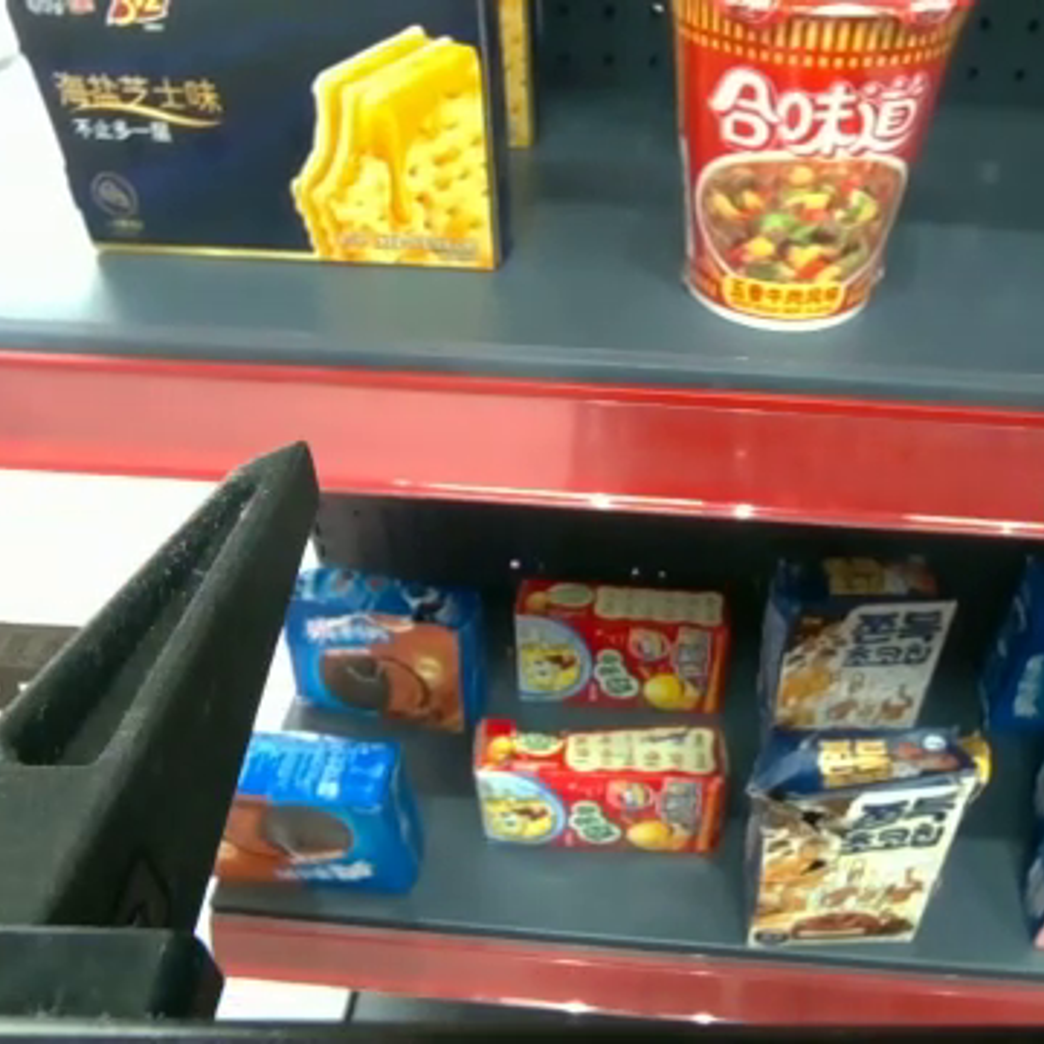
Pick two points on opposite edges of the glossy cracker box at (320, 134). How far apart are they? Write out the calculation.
Actual span ~ 15.7 cm
Opposite edges: (56, 134), (506, 134)
Apparent span = 506 - 56 = 450 px
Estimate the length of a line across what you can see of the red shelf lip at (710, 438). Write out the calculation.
Actual span ~ 3.9 cm
Opposite edges: (705, 515), (713, 393)
Apparent span = sqrt((713 - 705)**2 + (515 - 393)**2) = 122 px
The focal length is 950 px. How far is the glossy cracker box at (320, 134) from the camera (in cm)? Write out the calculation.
Depth = focal length * actual span / apparent span = 950 * 15.7 / 450 = 33.1 cm
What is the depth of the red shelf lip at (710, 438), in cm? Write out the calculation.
Depth = focal length * actual span / apparent span = 950 * 3.9 / 122 = 30.4 cm
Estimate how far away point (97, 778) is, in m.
0.076
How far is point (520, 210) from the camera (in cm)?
38.5
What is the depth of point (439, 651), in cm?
65.2
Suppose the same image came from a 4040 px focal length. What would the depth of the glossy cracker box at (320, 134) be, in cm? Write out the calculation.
Depth = focal length * actual span / apparent span = 4040 * 15.7 / 450 = 141.0 cm
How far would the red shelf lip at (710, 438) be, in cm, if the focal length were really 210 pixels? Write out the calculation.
Depth = focal length * actual span / apparent span = 210 * 3.9 / 122 = 6.7 cm
